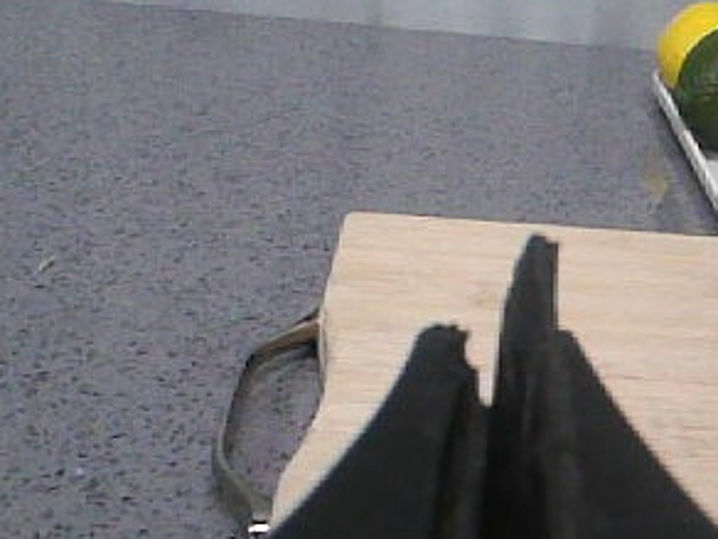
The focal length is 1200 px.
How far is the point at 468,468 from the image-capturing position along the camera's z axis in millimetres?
106

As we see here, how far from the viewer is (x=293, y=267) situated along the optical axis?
417mm

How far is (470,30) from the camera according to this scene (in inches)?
30.06

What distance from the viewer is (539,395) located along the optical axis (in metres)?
0.105

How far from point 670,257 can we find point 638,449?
31.5 cm

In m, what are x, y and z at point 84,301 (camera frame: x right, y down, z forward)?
(-0.083, 0.009, 0.386)

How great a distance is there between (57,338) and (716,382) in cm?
18.7

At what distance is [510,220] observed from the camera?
0.466m

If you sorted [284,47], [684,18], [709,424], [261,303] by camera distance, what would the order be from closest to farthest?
1. [709,424]
2. [261,303]
3. [684,18]
4. [284,47]

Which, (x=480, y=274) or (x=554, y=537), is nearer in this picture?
(x=554, y=537)

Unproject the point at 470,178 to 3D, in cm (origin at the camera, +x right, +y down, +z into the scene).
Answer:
(4.7, -3.8, 50.9)

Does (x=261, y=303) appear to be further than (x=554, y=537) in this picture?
Yes

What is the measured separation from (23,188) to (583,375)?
0.393 m

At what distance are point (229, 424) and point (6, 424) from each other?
0.054m

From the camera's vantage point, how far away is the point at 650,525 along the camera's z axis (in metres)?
0.083

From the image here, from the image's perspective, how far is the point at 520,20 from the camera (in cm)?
76.0

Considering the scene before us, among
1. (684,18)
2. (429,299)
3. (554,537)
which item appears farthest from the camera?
(684,18)

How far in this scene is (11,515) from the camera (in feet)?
0.940

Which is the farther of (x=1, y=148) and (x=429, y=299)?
(x=1, y=148)

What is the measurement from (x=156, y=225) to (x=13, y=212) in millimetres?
50

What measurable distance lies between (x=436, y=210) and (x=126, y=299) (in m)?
0.134

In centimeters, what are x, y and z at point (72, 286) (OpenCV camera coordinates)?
(-8.8, 0.4, 39.5)

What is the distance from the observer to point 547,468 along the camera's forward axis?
0.094m
